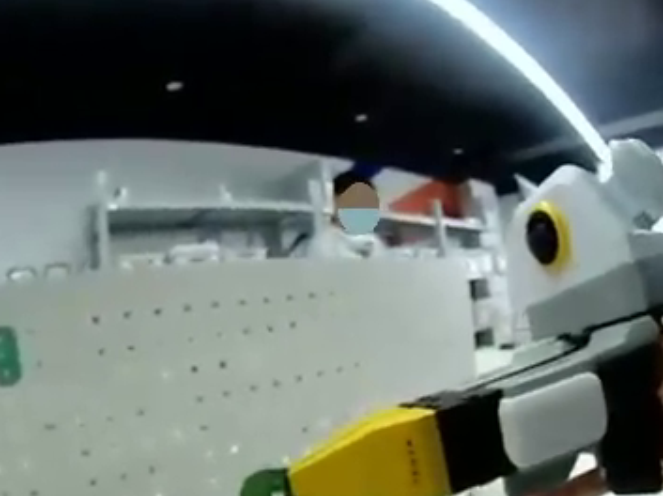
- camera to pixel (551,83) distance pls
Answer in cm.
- Roughly 266.3 centimetres
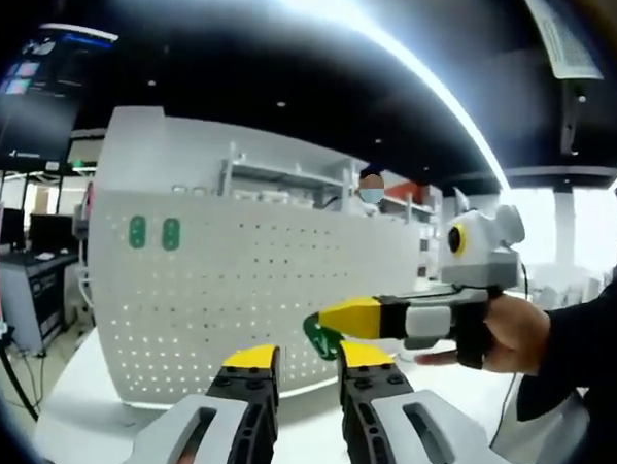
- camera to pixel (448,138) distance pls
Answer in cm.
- Roughly 277.3 centimetres
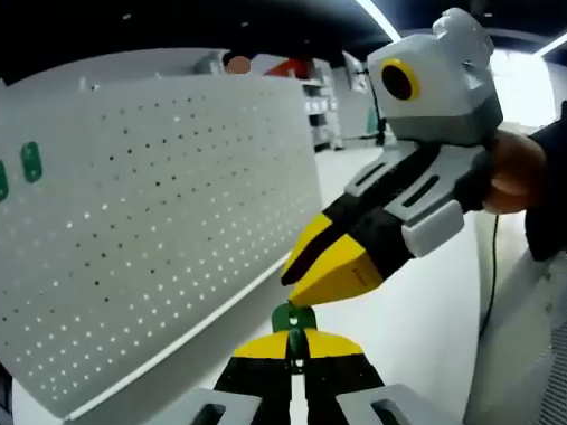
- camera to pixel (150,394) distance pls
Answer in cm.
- Roughly 21.1 centimetres
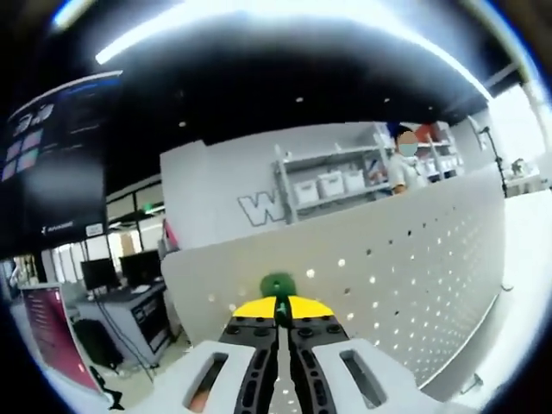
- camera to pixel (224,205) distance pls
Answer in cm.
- Roughly 260.1 centimetres
